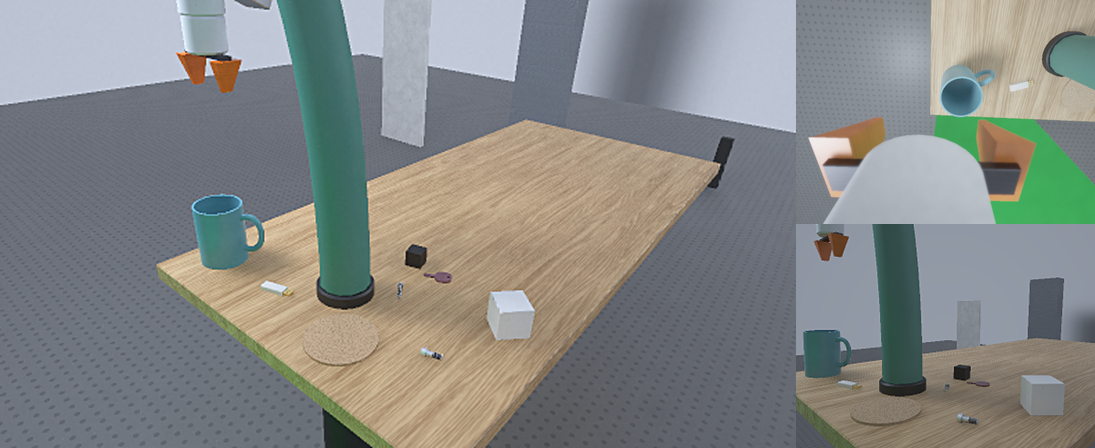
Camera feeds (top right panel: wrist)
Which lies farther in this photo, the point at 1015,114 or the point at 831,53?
the point at 831,53

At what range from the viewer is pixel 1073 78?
1.000ft

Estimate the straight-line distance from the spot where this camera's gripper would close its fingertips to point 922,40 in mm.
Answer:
916

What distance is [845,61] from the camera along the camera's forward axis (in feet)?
3.29

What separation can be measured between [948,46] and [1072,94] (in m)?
0.31

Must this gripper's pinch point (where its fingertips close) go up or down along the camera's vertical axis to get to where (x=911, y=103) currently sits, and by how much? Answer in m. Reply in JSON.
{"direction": "up", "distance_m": 0.067}

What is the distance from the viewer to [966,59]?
1.246 ft

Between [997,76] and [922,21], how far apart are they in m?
0.69

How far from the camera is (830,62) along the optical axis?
39.66 inches

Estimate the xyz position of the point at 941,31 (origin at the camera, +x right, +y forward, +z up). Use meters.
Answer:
(-0.008, 0.356, 0.164)

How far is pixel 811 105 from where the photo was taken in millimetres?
1131

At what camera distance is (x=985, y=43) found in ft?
1.20

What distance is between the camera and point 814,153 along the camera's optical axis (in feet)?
4.29

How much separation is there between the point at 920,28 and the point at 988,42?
26.52 inches

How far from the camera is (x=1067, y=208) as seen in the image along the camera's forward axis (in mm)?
548

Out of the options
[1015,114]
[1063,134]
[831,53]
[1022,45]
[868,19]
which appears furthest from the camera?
[1063,134]

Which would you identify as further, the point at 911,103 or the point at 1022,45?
the point at 911,103

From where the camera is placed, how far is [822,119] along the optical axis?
1.18 metres

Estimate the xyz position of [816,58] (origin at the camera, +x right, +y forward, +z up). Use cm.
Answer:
(-74.1, 99.9, 30.7)

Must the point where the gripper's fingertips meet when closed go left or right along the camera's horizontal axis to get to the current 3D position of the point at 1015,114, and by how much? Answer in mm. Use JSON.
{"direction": "right", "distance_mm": 187}

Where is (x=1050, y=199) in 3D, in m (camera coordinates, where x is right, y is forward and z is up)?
(0.348, 0.574, -0.290)

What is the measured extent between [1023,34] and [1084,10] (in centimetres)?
11.6

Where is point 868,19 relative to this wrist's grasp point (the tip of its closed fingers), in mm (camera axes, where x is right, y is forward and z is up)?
(-390, 772, 497)

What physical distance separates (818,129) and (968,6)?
1.32 metres

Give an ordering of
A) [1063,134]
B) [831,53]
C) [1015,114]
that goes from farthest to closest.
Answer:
1. [1063,134]
2. [831,53]
3. [1015,114]

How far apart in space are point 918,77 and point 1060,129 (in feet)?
3.36

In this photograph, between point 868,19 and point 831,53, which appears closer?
point 868,19
